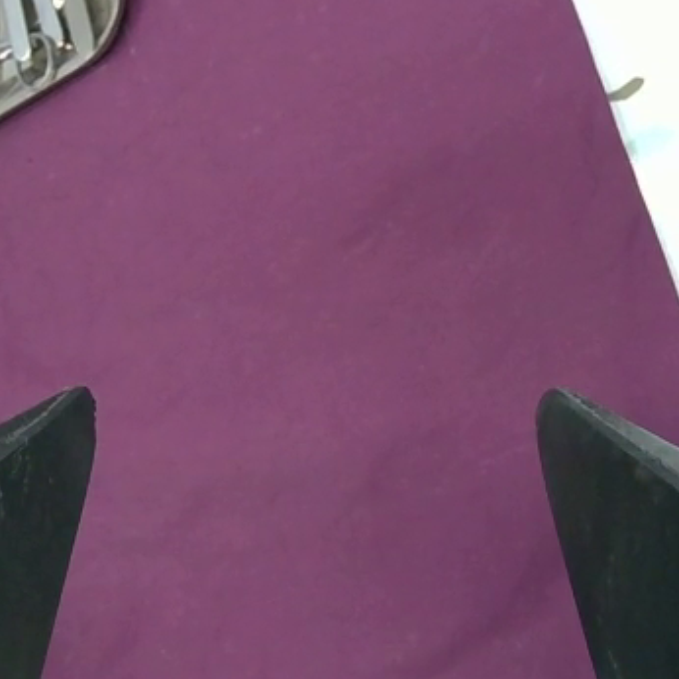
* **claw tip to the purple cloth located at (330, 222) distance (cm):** 18.1
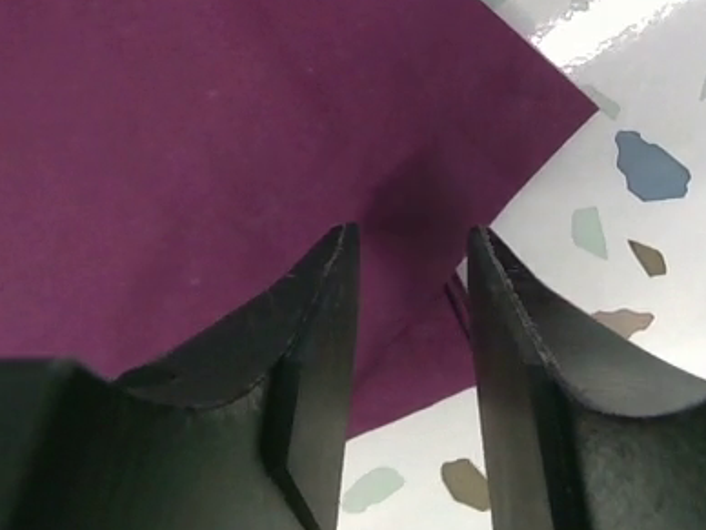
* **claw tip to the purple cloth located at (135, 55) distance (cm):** 7.0
